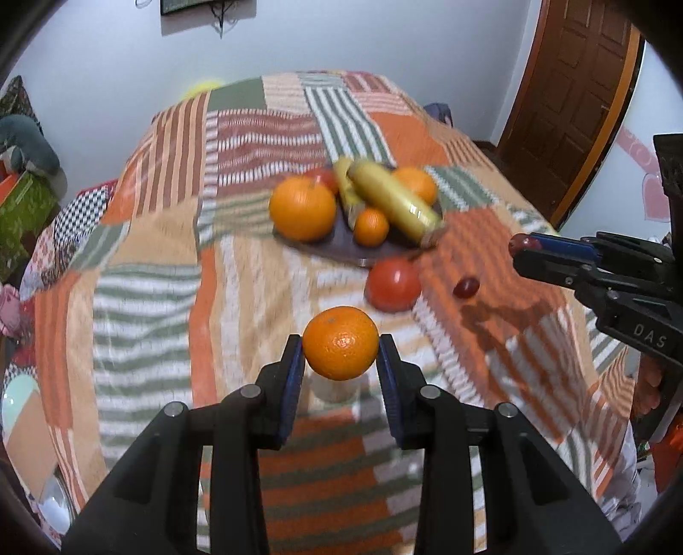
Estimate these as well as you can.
Question: Does a 20 millimetres opening suffice to grasp the red tomato at column 392, row 286 across its width?
[A] Yes
[B] No
Answer: B

Question: How far does the small orange at column 416, row 180 lie from the point of view of this shot?
[A] 154 millimetres
[B] 269 millimetres
Answer: B

